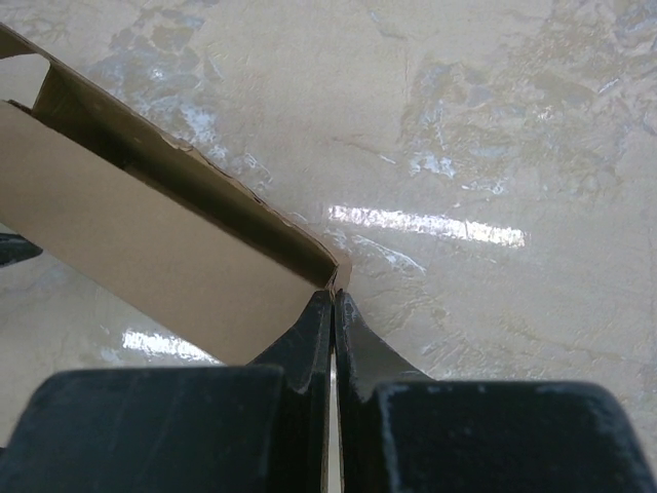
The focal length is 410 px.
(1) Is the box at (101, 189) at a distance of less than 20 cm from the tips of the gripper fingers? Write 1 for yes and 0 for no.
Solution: 1
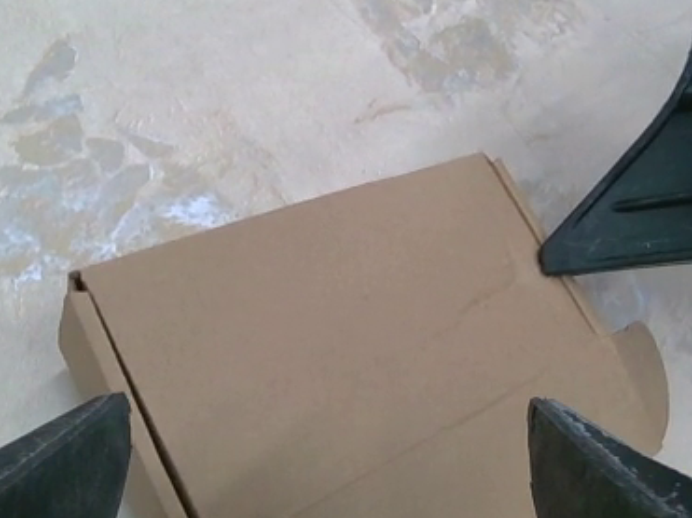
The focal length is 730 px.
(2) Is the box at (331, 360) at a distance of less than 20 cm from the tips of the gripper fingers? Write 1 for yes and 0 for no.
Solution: 1
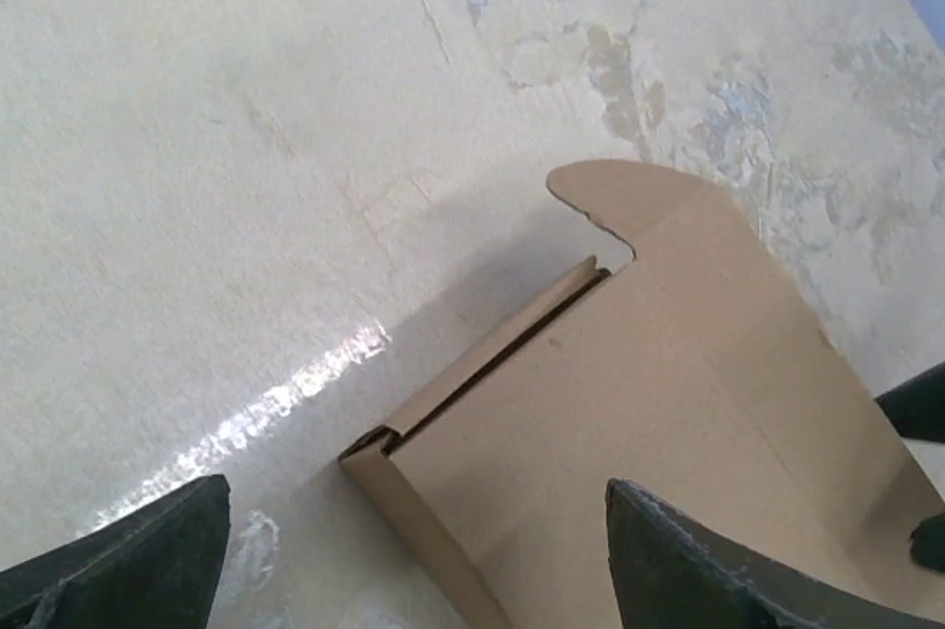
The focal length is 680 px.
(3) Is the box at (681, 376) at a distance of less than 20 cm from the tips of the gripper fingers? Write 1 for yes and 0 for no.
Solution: 1
